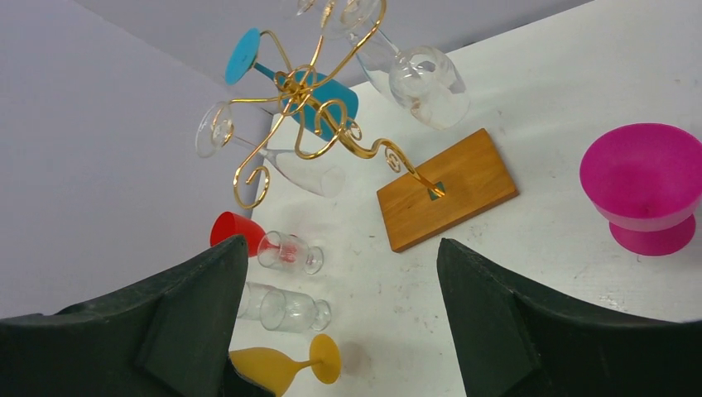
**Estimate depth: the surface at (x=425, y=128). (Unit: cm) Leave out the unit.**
65.4

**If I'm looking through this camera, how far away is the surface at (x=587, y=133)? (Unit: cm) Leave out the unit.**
47.5

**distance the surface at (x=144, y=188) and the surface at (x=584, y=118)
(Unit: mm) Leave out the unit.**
796

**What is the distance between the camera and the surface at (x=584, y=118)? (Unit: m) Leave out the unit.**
0.483

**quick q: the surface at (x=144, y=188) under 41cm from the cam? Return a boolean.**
false

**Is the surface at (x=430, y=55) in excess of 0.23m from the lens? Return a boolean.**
true

